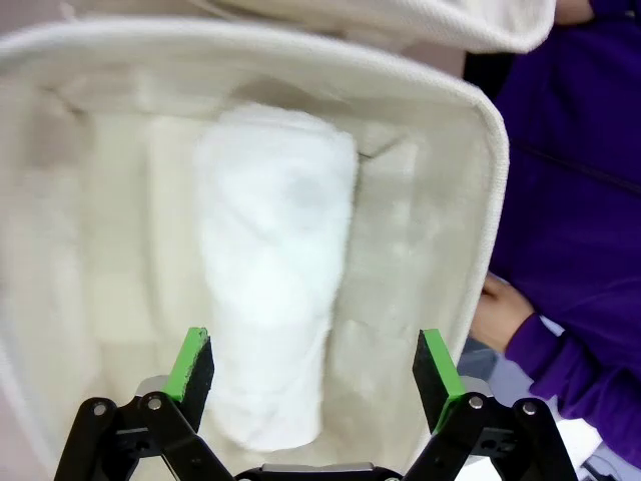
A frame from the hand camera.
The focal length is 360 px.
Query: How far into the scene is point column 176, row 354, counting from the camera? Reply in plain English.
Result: Point column 176, row 354 is at a depth of 25.4 cm.
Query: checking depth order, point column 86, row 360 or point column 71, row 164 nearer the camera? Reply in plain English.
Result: In the depth comparison of point column 86, row 360 and point column 71, row 164, the closer one is point column 71, row 164.
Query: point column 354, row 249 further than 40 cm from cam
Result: no
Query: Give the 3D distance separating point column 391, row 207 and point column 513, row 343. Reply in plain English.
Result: Going straight from point column 391, row 207 to point column 513, row 343 covers 26.7 cm.
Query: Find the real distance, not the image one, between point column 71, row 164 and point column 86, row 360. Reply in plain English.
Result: As the crow flies, point column 71, row 164 to point column 86, row 360 is 13.3 cm.
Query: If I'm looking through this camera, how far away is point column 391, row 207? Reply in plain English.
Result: In this image, the depth of point column 391, row 207 is roughly 22.1 cm.
